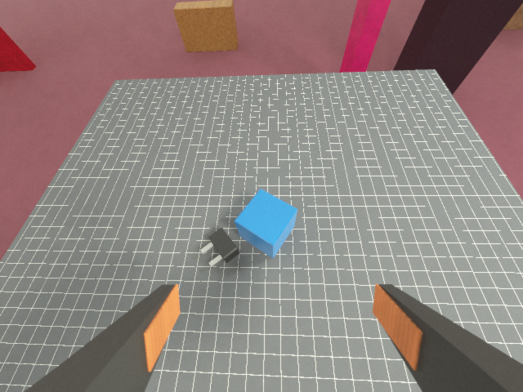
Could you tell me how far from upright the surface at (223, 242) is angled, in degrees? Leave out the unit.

90

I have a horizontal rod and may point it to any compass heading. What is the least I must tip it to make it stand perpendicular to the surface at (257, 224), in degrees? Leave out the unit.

90

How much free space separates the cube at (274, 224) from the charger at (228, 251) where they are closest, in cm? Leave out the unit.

1.4

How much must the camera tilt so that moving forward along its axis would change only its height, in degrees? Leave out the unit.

31

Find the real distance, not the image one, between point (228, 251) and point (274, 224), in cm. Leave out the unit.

7.2

